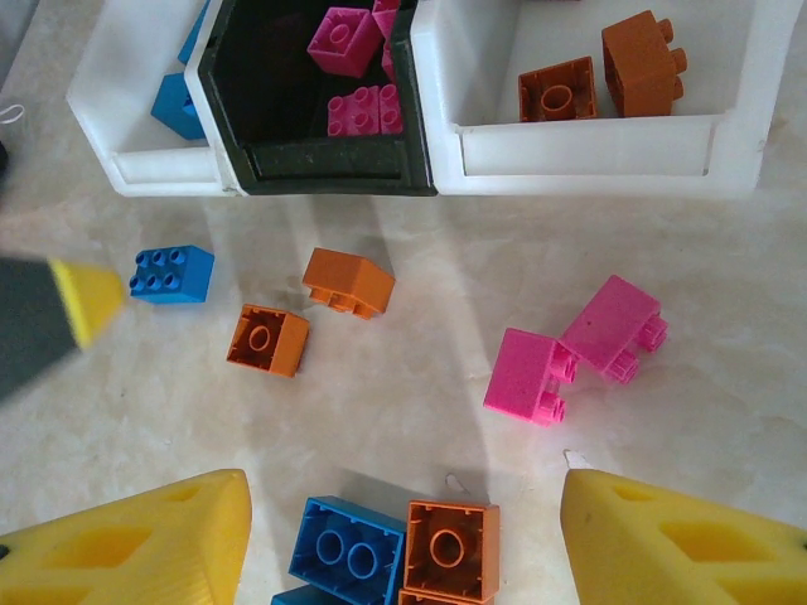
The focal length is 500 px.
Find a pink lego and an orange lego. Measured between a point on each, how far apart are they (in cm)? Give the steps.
Pink lego: at (621, 320), depth ≈ 17.2 cm
Orange lego: at (346, 282), depth ≈ 22.8 cm
Difference in the image plane ≈ 10.3 cm
Depth difference = 22.8 - 17.2 = 5.6 cm
Total distance = √(difference in the image plane² + depth difference²) = √(10.3² + 5.6²) = 11.7 cm
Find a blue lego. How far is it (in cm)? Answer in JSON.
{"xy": [348, 551], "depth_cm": 20.2}
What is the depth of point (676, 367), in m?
0.188
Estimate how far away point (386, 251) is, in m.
0.262
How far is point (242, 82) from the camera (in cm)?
25.9
